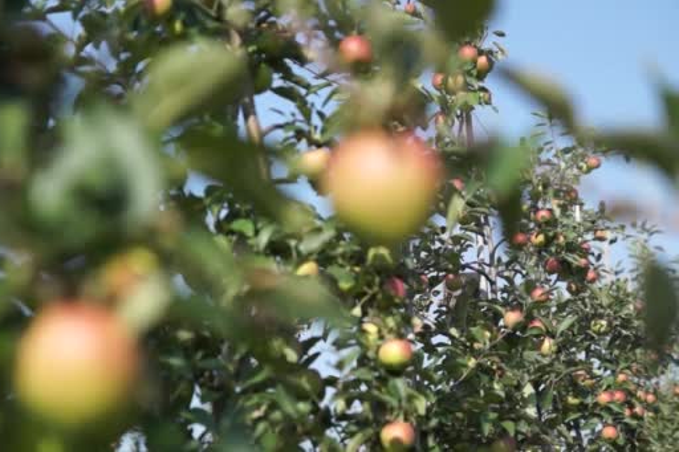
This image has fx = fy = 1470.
What's the length of the vector from the apple at (74,363) to the green leaf at (659,305) in millimeters? Tell me briefly. Answer: Around 365 millimetres, point to point.
Where along the depth axis is the green leaf at (659,305), counting from the camera in millimeters? Tell me briefly. Answer: 914 millimetres, roughly.
I'm curious how wide the apple at (74,363) is. [millimeters] Tell me briefly. Answer: Somewhere near 76 millimetres.
